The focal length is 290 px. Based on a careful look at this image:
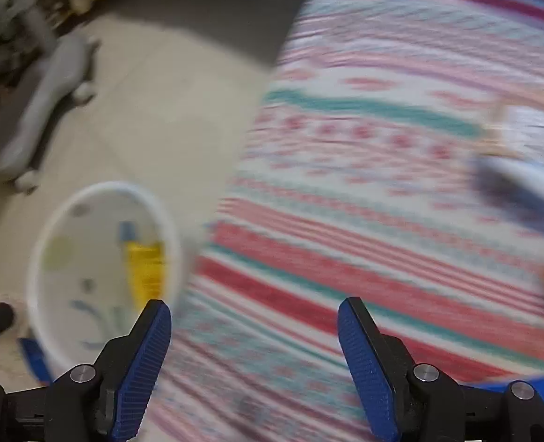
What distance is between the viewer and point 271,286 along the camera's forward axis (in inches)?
8.33

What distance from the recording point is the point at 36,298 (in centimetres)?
26.0

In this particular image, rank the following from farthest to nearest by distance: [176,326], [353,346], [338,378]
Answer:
[176,326]
[338,378]
[353,346]

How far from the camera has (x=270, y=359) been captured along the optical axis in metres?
0.193

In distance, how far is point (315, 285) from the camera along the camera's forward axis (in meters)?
0.201

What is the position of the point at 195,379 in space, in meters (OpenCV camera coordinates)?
(-0.054, 0.116, 0.206)

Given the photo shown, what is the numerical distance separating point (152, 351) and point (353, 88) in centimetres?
24.2

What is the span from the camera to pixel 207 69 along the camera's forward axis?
77.5 centimetres

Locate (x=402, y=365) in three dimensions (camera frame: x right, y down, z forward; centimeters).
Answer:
(3.6, 4.0, 7.5)

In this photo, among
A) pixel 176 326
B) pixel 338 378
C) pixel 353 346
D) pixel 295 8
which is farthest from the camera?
pixel 295 8

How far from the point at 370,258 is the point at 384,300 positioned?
2.8cm

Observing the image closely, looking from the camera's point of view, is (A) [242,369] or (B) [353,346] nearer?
(B) [353,346]

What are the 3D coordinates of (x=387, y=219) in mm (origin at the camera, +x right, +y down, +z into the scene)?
(76, -1, 199)

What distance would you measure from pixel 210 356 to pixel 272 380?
4.9cm

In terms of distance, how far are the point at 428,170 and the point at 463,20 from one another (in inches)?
6.41

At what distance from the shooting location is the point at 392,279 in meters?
0.185

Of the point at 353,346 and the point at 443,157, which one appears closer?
the point at 353,346

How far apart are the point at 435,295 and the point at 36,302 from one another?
1.177 ft

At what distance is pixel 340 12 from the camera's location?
0.908 ft

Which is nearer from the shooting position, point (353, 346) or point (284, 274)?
point (353, 346)

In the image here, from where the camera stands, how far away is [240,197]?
0.825ft

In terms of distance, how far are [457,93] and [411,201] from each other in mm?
105

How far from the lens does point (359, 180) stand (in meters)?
0.214
